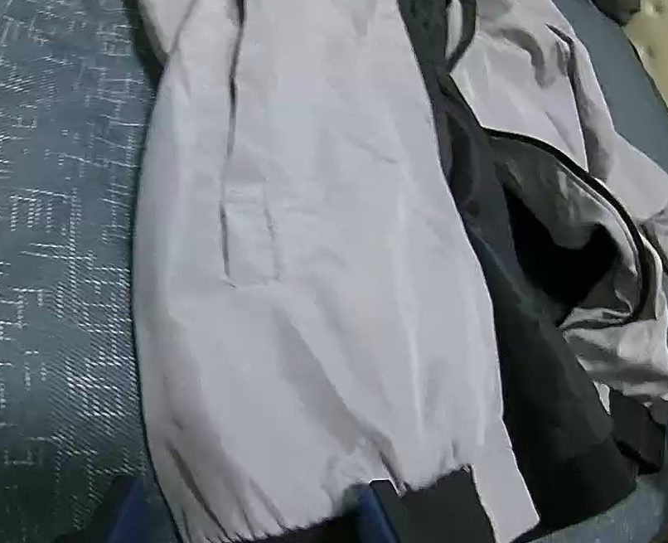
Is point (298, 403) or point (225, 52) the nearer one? point (298, 403)
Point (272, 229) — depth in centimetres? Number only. 15.7
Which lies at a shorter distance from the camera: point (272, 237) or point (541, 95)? point (272, 237)
